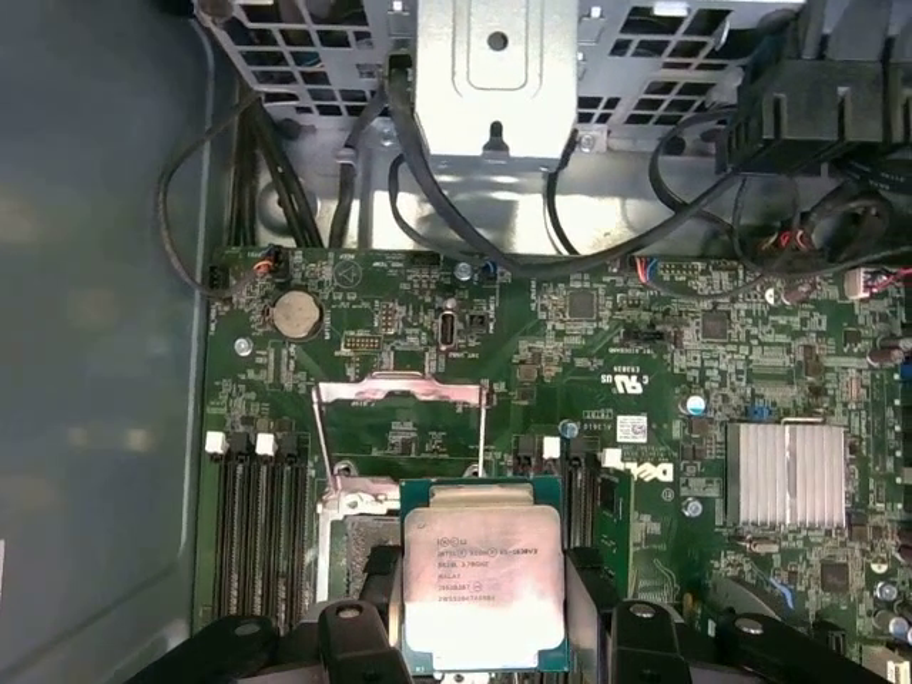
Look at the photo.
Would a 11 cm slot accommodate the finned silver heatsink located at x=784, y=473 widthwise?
yes
